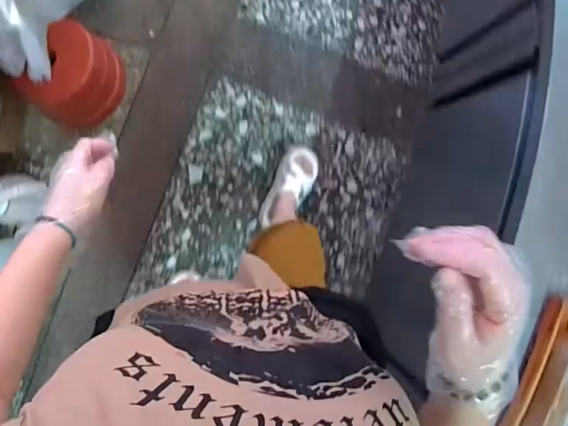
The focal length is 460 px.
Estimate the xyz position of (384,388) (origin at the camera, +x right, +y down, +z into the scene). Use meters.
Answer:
(0.077, 0.123, 0.305)

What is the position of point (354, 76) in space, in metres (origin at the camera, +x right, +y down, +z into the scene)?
(0.245, -0.434, 1.451)

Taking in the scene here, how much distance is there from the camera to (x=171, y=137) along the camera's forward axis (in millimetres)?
1377

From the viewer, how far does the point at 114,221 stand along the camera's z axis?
4.420 ft

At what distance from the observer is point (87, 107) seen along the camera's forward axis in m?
1.164

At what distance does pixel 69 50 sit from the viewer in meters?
1.070

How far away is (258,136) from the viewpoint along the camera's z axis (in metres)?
1.406

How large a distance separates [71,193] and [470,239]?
15.18 inches

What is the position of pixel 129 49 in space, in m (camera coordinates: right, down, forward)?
(-0.485, -0.526, 1.345)

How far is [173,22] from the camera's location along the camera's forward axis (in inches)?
52.95

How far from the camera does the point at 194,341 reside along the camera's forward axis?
0.977ft

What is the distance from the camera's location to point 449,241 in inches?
10.37

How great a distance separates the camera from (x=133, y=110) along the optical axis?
1.352 metres
